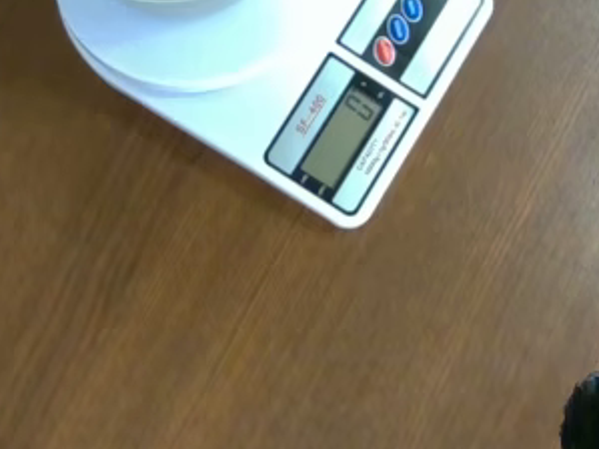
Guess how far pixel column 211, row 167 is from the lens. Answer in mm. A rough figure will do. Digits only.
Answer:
351
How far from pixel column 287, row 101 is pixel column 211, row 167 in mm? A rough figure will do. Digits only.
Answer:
56
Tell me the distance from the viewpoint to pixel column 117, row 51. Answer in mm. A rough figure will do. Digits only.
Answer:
319
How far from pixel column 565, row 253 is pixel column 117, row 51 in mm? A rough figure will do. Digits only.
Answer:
254
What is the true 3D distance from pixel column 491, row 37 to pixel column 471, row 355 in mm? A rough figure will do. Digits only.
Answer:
174
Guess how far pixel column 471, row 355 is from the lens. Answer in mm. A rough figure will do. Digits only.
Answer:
341
